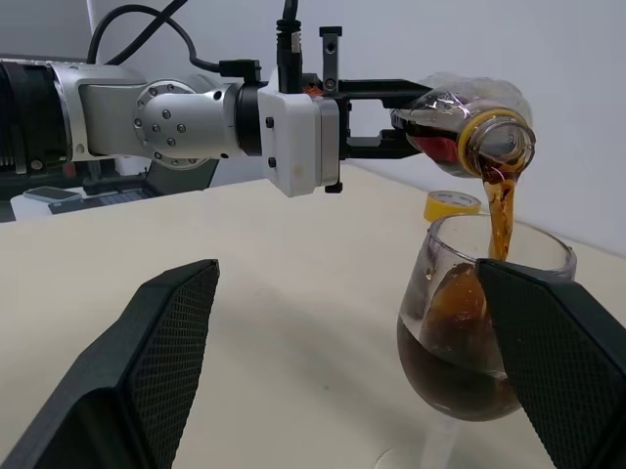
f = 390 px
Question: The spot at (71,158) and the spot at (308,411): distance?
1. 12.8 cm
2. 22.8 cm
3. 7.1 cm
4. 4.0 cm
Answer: 2.

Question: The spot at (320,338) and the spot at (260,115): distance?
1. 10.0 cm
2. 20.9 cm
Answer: 2.

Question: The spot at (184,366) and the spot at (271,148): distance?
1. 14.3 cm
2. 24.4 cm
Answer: 1.

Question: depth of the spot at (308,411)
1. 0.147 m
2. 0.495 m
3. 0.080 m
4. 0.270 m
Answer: 4.

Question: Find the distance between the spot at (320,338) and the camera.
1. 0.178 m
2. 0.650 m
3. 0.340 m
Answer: 3.

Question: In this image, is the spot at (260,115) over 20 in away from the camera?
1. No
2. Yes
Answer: 1.

